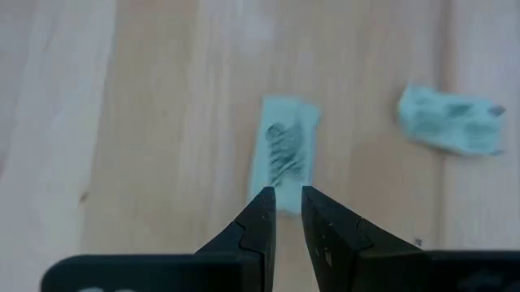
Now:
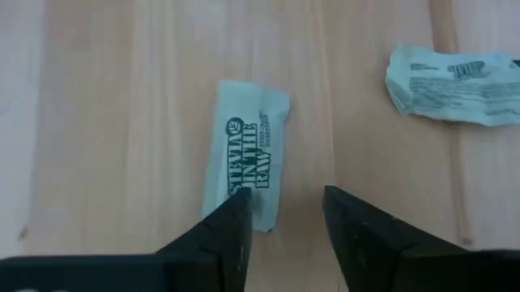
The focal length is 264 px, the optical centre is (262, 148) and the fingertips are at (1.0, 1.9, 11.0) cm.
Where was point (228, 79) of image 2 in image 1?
[271, 93]
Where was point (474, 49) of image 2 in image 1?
[466, 91]
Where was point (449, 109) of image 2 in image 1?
[441, 138]
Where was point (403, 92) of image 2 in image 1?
[409, 120]
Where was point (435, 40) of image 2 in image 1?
[439, 79]
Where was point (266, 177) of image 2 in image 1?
[298, 173]
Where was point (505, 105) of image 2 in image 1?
[479, 141]
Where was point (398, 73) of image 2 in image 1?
[407, 105]
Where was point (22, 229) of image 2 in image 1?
[83, 193]
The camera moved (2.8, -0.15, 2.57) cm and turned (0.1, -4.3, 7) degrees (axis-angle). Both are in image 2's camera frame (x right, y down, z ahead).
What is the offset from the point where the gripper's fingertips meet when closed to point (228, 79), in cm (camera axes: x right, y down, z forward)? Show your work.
Same point in image 1: (271, 93)
Lens distortion: small
Corrected for the turn = (271, 93) rotated by (-0.1, 4.3, -7) degrees = (284, 91)
Shift in x = 284 - 228 = 56 px
Pixels from centre = 284 - 262 = 22 px
Depth = (focal length × move right - pixels from centre × move ahead) / shift = (264 × 2.8 - 22 × 2.57) / 56 = (739.2 - 56.54) / 56 = 682.66 / 56 = 12.2 cm
Right of the camera = (x - centre x) × depth / focal length = (228 - 262) × 12.2 / 264 = -1.6 cm
Down from the camera = (y - centre y) × depth / focal length = (79 - 148) × 12.2 / 264 = -3.2 cm
Offset = (right, down, depth) - fingertips = (-1.6, -3.2, 12.2) - (1.0, 1.9, 11.0) = (-2.6, -5.1, 1.2) cm
Would the fingertips close on that exact spot? no
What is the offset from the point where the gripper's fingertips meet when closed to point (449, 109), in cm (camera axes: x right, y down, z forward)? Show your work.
Same point in image 1: (441, 138)
Lens distortion: small
Corrected for the turn = (441, 138) rotated by (-0.1, 4.3, -7) degrees = (469, 114)
Shift in x = 469 - 449 = 20 px
Pixels from centre = 469 - 262 = 207 px
Depth = (focal length × move right - pixels from centre × move ahead) / shift = (264 × 2.8 - 207 × 2.57) / 20 = (739.2 - 531.99) / 20 = 207.21 / 20 = 10.4 cm
Right of the camera = (x - centre x) × depth / focal length = (449 - 262) × 10.4 / 264 = 7.4 cm
Down from the camera = (y - centre y) × depth / focal length = (109 - 148) × 10.4 / 264 = -1.5 cm
Offset = (right, down, depth) - fingertips = (7.4, -1.5, 10.4) - (1.0, 1.9, 11.0) = (6.4, -3.4, -0.6) cm
Would the fingertips close on that exact spot? no
